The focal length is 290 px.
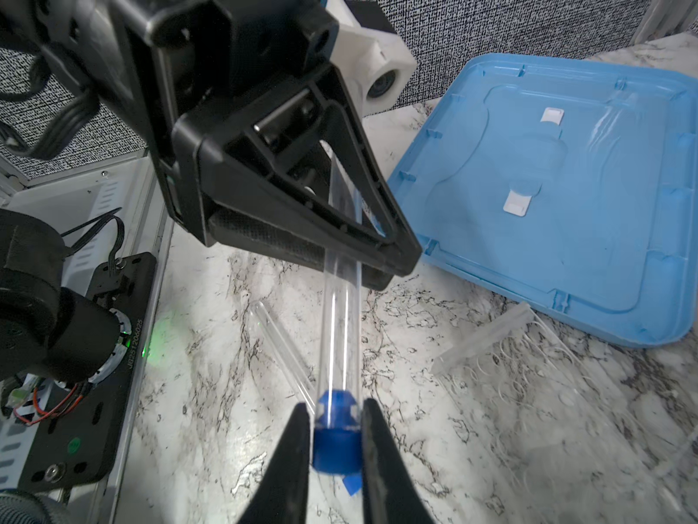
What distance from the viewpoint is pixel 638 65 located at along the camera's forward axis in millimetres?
385

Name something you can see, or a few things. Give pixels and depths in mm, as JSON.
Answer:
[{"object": "blue lid", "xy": [557, 181], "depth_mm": 301}]

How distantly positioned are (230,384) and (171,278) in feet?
0.448

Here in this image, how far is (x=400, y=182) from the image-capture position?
327mm

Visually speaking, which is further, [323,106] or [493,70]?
[493,70]

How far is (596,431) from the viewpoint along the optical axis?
20.4cm

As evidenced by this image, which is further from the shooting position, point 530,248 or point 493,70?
point 493,70

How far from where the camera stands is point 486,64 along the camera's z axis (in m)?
0.412

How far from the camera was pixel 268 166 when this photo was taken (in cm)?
9.6

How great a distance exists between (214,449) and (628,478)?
10.60 inches

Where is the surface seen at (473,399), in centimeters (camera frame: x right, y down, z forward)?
(8.8, 9.1, 22.0)

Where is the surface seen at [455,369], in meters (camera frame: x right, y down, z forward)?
(0.080, 0.076, 0.231)

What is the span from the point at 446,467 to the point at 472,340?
0.259 feet

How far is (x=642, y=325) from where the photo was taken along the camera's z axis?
0.226 metres

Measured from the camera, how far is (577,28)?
449 millimetres

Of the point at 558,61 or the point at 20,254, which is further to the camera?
the point at 558,61

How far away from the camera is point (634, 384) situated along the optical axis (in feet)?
0.706

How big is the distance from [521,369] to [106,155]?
60.1 cm
